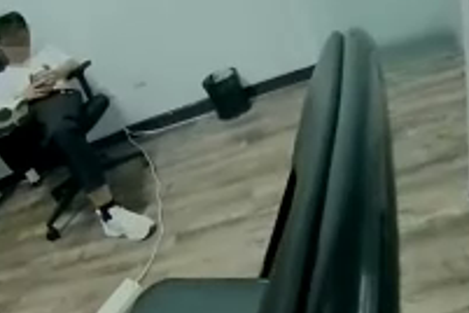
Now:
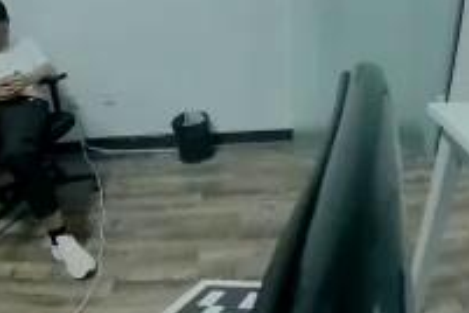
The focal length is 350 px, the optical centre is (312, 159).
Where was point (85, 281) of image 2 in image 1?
[147, 241]
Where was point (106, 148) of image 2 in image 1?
[148, 129]
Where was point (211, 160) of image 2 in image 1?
[249, 111]
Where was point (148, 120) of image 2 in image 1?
[181, 92]
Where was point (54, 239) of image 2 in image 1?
[107, 212]
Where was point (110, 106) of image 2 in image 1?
[141, 87]
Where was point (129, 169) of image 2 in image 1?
[174, 140]
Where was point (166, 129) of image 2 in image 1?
[201, 95]
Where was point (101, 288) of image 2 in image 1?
[165, 244]
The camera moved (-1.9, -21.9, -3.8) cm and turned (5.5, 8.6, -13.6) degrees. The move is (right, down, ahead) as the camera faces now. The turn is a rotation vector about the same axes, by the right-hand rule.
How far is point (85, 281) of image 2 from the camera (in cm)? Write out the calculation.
Match in image 1: (147, 241)
Lens distortion: too large to triangulate
Depth by eye ≈ 123.5 cm
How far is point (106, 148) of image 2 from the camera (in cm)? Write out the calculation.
Match in image 1: (148, 129)
Lens distortion: too large to triangulate
Depth by eye ≈ 211.1 cm
